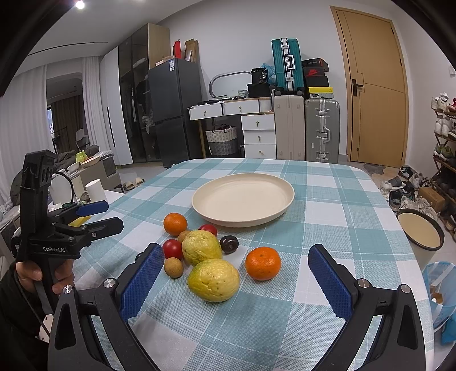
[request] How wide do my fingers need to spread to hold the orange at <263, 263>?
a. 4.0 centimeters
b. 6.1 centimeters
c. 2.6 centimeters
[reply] a. 4.0 centimeters
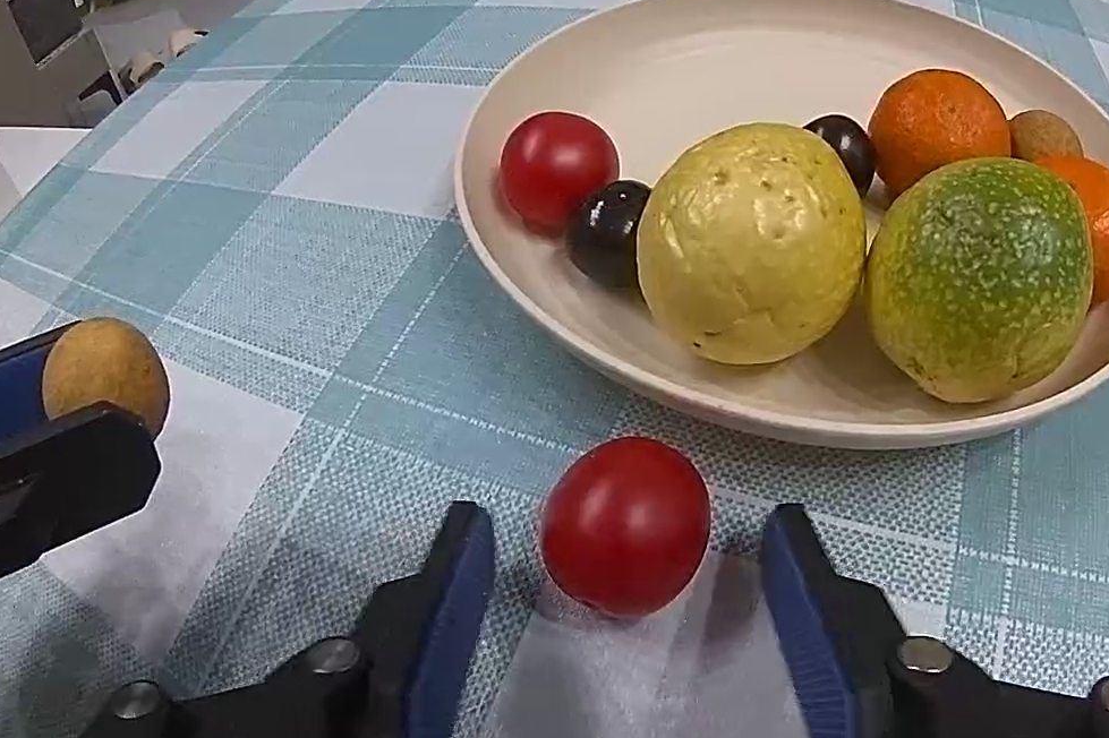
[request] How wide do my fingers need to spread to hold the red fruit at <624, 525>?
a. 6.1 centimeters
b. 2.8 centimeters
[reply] b. 2.8 centimeters
